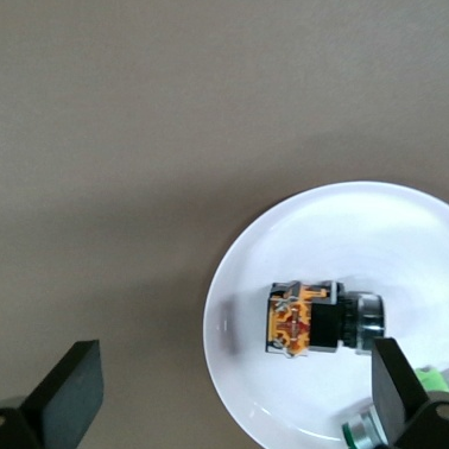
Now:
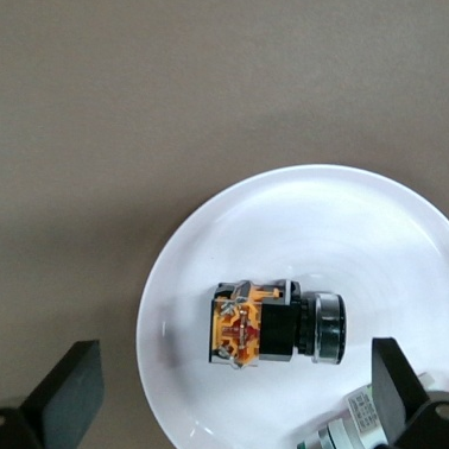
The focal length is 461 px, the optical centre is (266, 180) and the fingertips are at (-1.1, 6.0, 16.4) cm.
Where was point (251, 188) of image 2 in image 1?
[300, 201]
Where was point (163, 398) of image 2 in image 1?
[226, 382]
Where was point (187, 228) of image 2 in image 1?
[244, 237]
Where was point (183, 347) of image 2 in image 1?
[243, 338]
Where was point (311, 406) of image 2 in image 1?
[355, 391]
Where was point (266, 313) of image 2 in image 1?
[315, 311]
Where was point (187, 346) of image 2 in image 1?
[246, 337]
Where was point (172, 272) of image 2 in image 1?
[233, 274]
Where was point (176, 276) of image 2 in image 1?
[236, 277]
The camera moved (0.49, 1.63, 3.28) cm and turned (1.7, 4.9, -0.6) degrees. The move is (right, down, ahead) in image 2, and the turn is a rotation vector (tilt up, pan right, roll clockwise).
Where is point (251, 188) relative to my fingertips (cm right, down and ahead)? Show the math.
Match in image 1: (300, 201)
Lens distortion: small
Corrected for the turn = (300, 201) rotated by (-1.7, -4.9, 0.6) degrees = (260, 215)
Disparity in y = 215 - 188 = 27 px
Pixels from centre = 215 - 180 = 35 px
Depth = (focal length * move down - pixels from centre * move ahead) / disparity = (461 * 1.63 - 35 * 3.28) / 27 = (751.43 - 114.8) / 27 = 636.63 / 27 = 23.6 cm
Right of the camera = (x - centre x) * depth / focal length = (251 - 266) * 23.6 / 461 = -0.8 cm
Down from the camera = (y - centre y) * depth / focal length = (188 - 180) * 23.6 / 461 = 0.4 cm
Offset = (right, down, depth) - fingertips = (-0.8, 0.4, 23.6) - (-1.1, 6.0, 16.4) = (0.3, -5.6, 7.2) cm
Between the fingers? no
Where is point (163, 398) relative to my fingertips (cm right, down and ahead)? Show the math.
Match in image 1: (226, 382)
Lens distortion: small
Corrected for the turn = (226, 382) rotated by (-1.7, -4.9, 0.6) degrees = (183, 400)
Disparity in x = 183 - 163 = 20 px
Pixels from centre = 183 - 266 = -83 px
Depth = (focal length * move right - pixels from centre * move ahead) / disparity = (461 * 0.49 - (-83) * 3.28) / 20 = (225.89 - (-272.24)) / 20 = 498.13 / 20 = 24.9 cm
Right of the camera = (x - centre x) * depth / focal length = (163 - 266) * 24.9 / 461 = -5.6 cm
Down from the camera = (y - centre y) * depth / focal length = (398 - 180) * 24.9 / 461 = 11.8 cm
Offset = (right, down, depth) - fingertips = (-5.6, 11.8, 24.9) - (-1.1, 6.0, 16.4) = (-4.5, 5.8, 8.5) cm
Between the fingers? no
